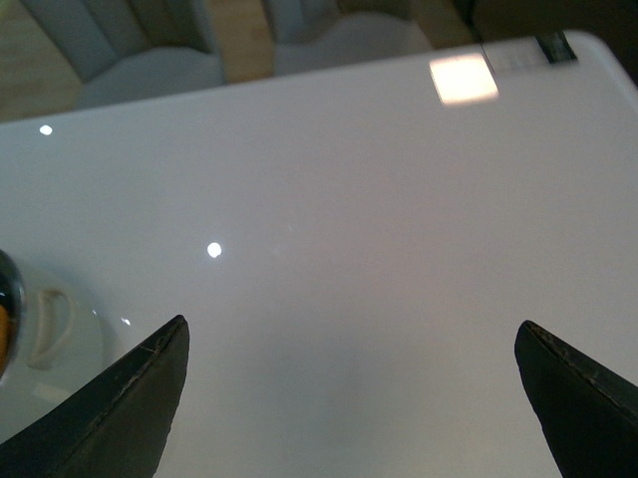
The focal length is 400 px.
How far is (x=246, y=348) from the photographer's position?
44.3 centimetres

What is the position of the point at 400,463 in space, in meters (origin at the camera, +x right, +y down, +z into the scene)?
(0.077, 0.209, 0.374)

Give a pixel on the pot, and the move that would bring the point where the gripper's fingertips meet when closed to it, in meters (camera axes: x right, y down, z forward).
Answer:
(46, 330), offset (-0.254, 0.056, 0.254)

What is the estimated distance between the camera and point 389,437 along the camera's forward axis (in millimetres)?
386

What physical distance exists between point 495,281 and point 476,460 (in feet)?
0.63

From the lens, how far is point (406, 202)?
0.53 metres

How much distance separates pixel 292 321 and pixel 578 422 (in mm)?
390

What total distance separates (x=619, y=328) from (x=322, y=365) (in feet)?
1.05

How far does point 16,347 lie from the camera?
33.2 centimetres

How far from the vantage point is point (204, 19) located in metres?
1.07

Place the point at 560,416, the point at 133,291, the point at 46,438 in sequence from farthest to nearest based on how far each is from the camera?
the point at 133,291 → the point at 560,416 → the point at 46,438

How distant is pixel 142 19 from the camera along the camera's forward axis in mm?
1092

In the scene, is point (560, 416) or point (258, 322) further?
point (258, 322)

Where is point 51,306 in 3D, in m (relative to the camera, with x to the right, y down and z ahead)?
(-0.249, 0.058, 0.365)

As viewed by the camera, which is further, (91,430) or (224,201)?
(224,201)

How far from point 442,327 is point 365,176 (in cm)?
23.6

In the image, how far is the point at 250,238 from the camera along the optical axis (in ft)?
1.72

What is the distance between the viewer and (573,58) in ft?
2.10
